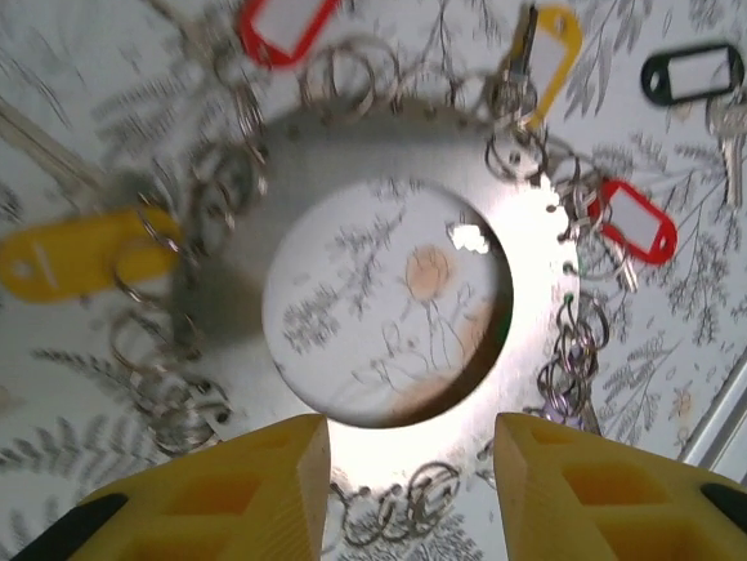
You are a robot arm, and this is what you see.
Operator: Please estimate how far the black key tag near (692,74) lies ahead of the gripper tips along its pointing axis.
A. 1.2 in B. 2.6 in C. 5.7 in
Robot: C. 5.7 in
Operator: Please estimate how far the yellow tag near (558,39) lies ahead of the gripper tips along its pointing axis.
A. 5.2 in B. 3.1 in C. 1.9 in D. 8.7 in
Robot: A. 5.2 in
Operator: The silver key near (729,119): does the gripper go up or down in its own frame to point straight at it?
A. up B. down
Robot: A. up
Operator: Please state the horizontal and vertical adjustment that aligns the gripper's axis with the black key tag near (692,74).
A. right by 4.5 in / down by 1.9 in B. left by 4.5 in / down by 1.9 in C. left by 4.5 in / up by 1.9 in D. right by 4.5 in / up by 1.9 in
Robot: D. right by 4.5 in / up by 1.9 in
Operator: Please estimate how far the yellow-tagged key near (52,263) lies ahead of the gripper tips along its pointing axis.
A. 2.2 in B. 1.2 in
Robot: A. 2.2 in
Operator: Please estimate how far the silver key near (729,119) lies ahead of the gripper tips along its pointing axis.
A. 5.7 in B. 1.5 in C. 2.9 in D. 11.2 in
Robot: A. 5.7 in
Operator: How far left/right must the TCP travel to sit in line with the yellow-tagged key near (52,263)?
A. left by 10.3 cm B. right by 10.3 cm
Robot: A. left by 10.3 cm
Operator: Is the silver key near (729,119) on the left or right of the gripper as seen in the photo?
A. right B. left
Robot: A. right
